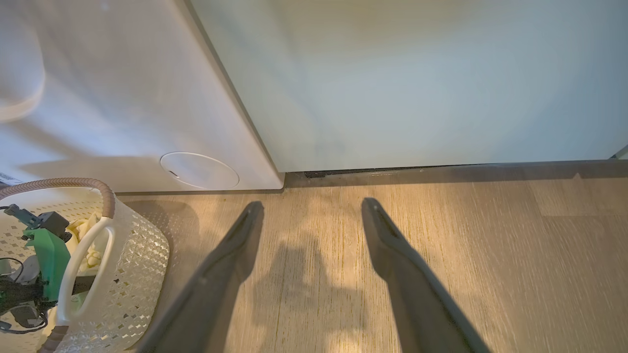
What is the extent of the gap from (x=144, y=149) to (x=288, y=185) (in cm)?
21.1

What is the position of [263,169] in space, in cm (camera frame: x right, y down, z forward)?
(-6.8, -0.8, 33.2)

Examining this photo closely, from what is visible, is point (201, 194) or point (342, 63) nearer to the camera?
point (342, 63)

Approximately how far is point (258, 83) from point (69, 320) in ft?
0.932

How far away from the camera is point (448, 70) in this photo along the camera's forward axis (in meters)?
0.184

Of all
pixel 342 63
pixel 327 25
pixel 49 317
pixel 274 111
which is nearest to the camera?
pixel 327 25

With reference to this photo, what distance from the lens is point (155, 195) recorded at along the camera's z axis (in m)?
0.450

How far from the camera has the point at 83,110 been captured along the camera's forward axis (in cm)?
24.0

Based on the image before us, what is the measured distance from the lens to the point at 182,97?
221 mm

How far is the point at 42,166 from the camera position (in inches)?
14.31

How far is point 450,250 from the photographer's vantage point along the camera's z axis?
1.094 feet

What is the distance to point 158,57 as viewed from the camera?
184 mm

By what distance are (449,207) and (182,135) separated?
38.0 cm

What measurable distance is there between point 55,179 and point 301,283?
0.373 m

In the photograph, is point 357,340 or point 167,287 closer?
point 357,340

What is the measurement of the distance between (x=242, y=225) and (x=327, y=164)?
232 mm

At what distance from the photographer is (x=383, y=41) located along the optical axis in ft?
0.546

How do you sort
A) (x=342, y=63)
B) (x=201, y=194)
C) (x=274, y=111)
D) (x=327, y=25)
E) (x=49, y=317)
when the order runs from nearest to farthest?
(x=327, y=25), (x=342, y=63), (x=274, y=111), (x=49, y=317), (x=201, y=194)

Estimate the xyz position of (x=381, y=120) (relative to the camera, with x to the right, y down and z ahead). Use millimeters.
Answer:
(68, -53, 237)

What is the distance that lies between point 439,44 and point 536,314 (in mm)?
341

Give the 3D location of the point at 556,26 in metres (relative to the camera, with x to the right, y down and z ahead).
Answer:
(0.162, -0.099, 0.148)

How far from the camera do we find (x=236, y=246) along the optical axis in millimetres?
80

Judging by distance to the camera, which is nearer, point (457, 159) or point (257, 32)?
point (257, 32)
